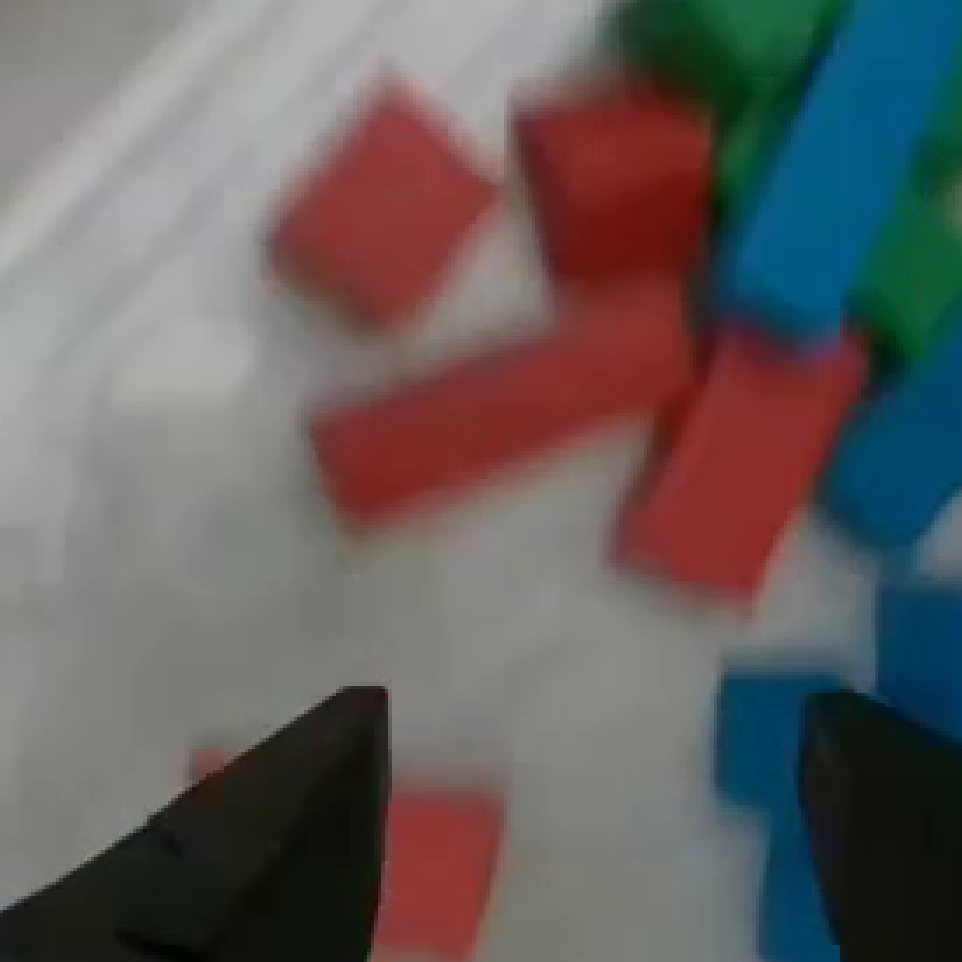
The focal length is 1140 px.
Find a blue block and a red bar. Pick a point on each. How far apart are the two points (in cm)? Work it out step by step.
Blue block: at (792, 257), depth ≈ 21.1 cm
Red bar: at (414, 446), depth ≈ 20.9 cm
Offset in the image plane ≈ 7.9 cm
Depth offset = 21.1 - 20.9 = 0.2 cm
Straight-line distance = √(offset in the image plane² + depth offset²) = √(7.9² + 0.2²) = 7.9 cm
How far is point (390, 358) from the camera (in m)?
0.22
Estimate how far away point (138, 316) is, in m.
0.21
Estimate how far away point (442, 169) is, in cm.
19.2
